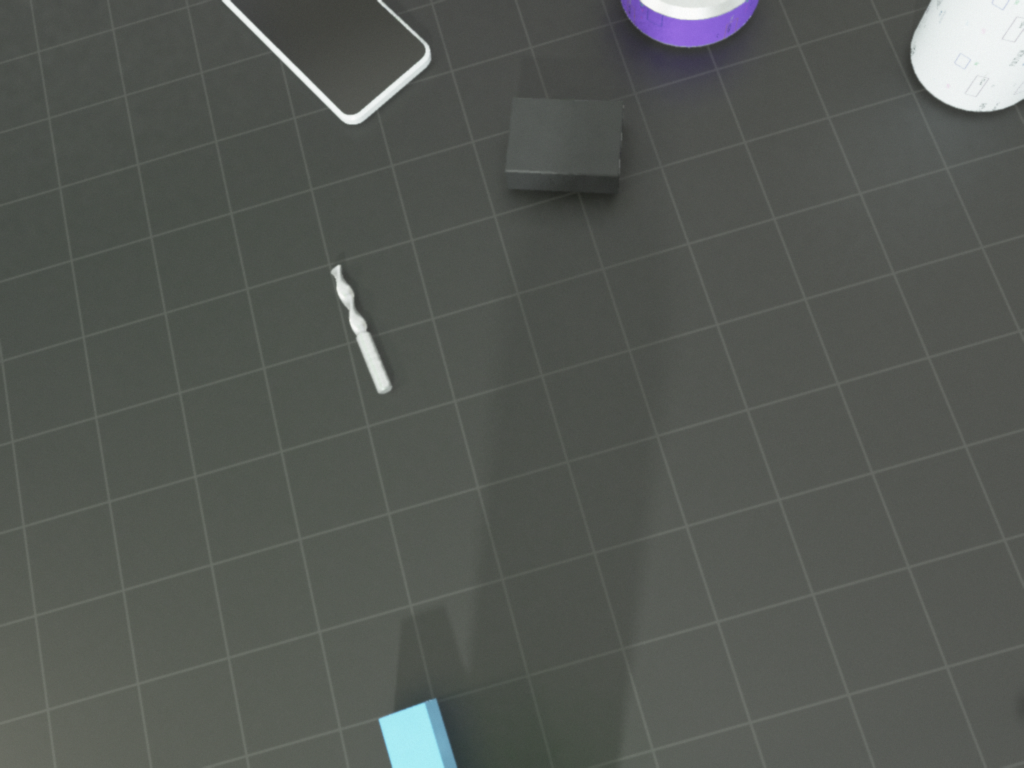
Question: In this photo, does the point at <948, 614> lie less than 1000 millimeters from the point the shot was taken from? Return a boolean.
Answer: true

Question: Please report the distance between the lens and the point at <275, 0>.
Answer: 594 millimeters.

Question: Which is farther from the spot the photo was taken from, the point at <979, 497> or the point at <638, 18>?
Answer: the point at <638, 18>

